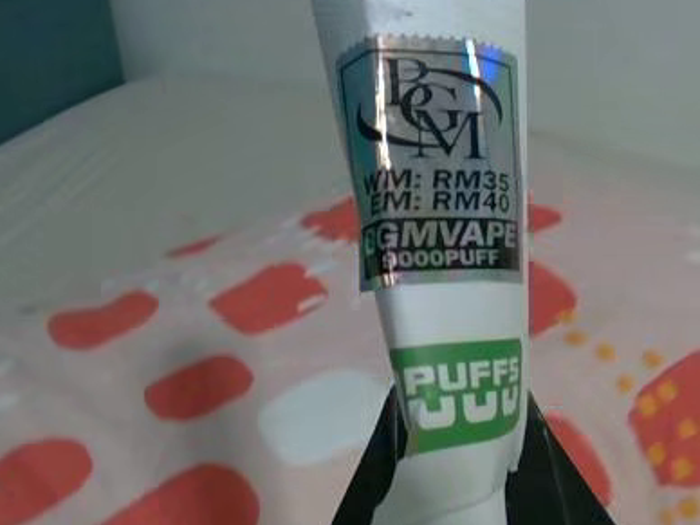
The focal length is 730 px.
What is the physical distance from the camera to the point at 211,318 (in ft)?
1.257

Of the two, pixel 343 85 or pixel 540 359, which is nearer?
pixel 343 85

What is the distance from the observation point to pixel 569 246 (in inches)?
16.03

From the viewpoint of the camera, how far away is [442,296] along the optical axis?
69 mm

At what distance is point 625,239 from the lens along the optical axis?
0.413m

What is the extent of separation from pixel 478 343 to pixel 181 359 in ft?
1.000

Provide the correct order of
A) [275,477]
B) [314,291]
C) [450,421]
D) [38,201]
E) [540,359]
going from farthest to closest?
[38,201]
[314,291]
[540,359]
[275,477]
[450,421]

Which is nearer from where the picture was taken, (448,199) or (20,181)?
(448,199)

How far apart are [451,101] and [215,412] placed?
272 mm

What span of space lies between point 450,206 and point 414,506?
29mm

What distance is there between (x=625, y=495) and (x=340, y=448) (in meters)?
0.126

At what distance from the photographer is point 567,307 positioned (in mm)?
366

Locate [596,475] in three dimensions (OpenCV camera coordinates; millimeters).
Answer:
(107, 93, 309)

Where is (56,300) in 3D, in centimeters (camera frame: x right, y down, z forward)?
(-17.4, 2.3, 44.4)

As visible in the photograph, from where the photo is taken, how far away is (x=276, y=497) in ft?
0.941

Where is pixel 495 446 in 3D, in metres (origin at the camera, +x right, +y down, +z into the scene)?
(0.014, 0.018, 0.070)

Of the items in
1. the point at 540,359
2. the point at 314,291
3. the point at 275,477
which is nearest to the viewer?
the point at 275,477

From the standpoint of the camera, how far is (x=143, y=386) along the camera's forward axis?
0.344m

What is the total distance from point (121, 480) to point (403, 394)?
261mm

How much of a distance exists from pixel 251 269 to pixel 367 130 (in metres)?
0.353

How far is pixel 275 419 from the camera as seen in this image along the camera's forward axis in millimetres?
316

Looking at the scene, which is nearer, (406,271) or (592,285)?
(406,271)

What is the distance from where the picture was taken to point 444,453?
68 mm
